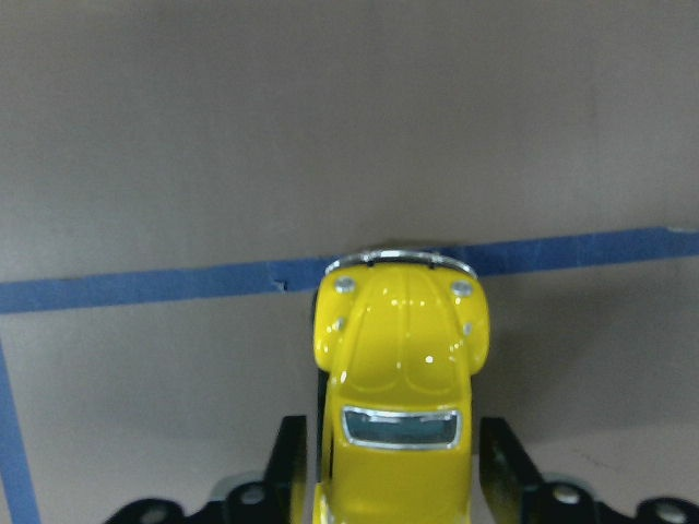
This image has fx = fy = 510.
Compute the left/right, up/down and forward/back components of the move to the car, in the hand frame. It's 0.1cm to the right, 3.6cm up and 1.7cm back.
